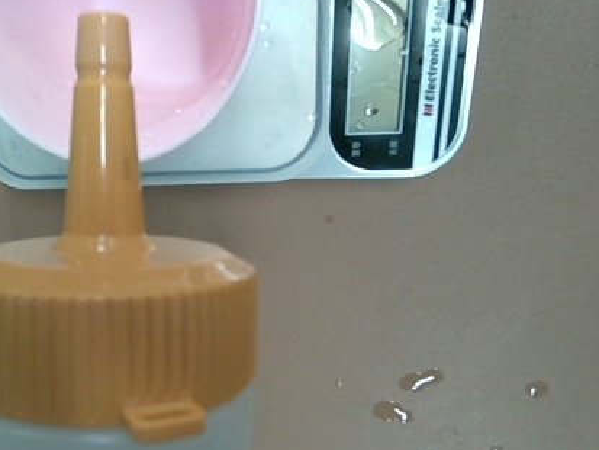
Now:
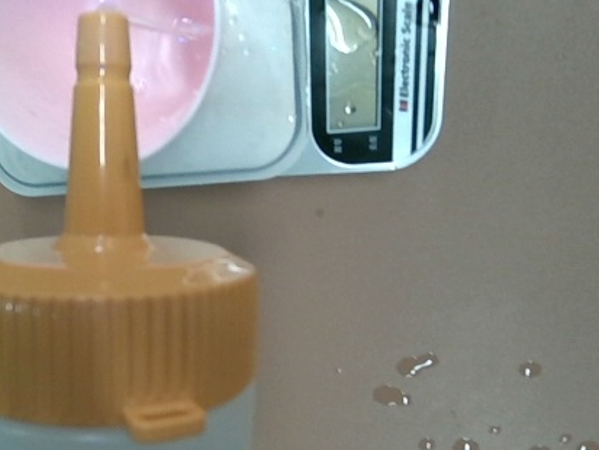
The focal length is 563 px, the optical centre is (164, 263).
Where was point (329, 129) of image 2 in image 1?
[348, 131]
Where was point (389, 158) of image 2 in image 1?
[409, 165]
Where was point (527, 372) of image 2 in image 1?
[533, 392]
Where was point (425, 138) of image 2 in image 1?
[448, 145]
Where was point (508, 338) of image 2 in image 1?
[516, 357]
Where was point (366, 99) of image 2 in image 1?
[388, 101]
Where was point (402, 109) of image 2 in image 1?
[426, 113]
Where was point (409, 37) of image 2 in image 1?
[439, 36]
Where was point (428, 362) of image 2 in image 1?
[431, 378]
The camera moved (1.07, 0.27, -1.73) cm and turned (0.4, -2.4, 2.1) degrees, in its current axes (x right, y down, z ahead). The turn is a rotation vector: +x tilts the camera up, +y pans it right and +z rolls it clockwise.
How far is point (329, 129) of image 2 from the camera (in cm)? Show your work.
Match in image 1: (348, 131)
Lens distortion: small
Without the rotation = (348, 131) rotated by (-0.4, 2.4, -2.1) degrees = (369, 126)
Parallax in x = 369 - 329 = 40 px
Pixels from centre = 369 - 164 = 205 px
Depth = (focal length * move right - pixels from centre * move ahead) / parallax = (563 * 1.07 - 205 * (-1.73)) / 40 = (602.41 - (-354.65)) / 40 = 957.06 / 40 = 23.9 cm
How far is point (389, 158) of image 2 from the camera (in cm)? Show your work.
Match in image 1: (409, 165)
Lens distortion: small
Without the rotation = (409, 165) rotated by (-0.4, 2.4, -2.1) degrees = (433, 158)
Parallax in x = 433 - 389 = 44 px
Pixels from centre = 433 - 164 = 269 px
Depth = (focal length * move right - pixels from centre * move ahead) / parallax = (563 * 1.07 - 269 * (-1.73)) / 44 = (602.41 - (-465.37)) / 44 = 1067.78 / 44 = 24.3 cm
